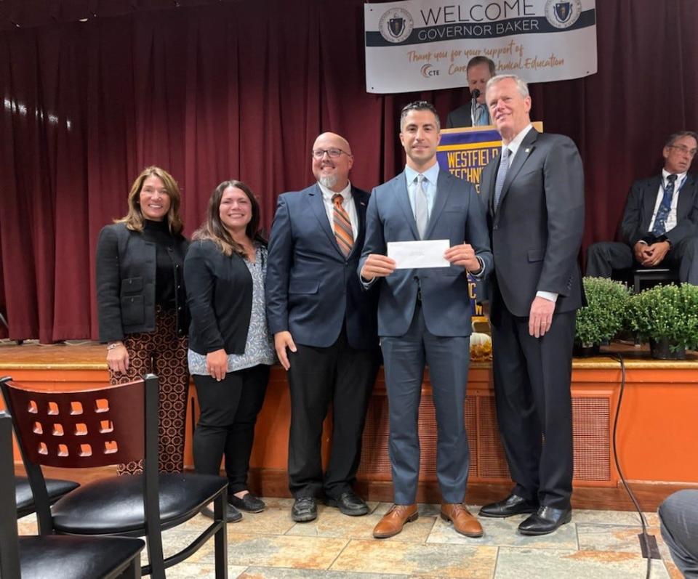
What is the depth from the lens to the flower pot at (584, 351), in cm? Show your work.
Opposite edges: (573, 349), (599, 352)
True size across the line of sight ~ 11.1 cm
Size in the image = sqrt((599 - 573)**2 + (352 - 349)**2) = 26 px
Focal length ~ 680 px
Depth = focal length * true size / size in the image = 680 * 11.1 / 26 = 290.3 cm
